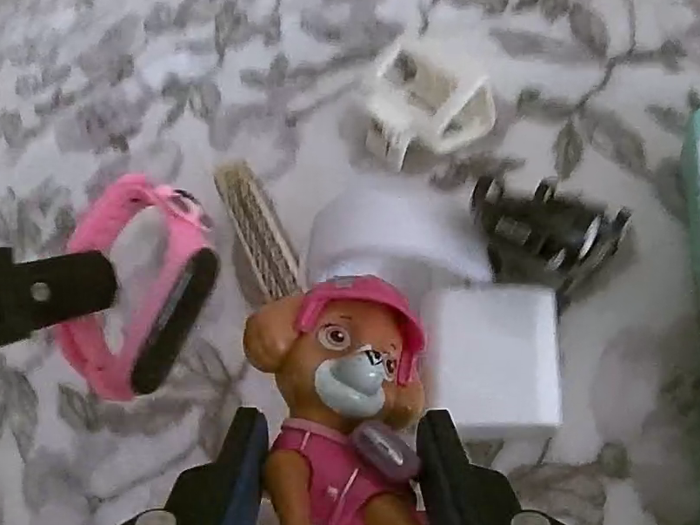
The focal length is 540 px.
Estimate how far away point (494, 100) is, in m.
0.22
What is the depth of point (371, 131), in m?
0.22
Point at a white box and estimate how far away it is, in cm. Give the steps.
Pixel: (496, 366)
Edge pixels: (488, 285), (495, 442)
Span in the image = √((495 - 488)² + (442 - 285)²) = 157 px
Actual span ≈ 4.5 cm
Depth = focal length · actual span / span in the image = 540 · 4.5 / 157 = 15.5 cm
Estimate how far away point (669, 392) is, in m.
0.14
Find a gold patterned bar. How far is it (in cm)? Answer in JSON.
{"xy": [257, 235], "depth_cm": 19.9}
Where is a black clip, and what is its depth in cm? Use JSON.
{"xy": [544, 226], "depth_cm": 12.2}
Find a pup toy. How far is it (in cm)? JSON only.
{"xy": [336, 348], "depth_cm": 11.8}
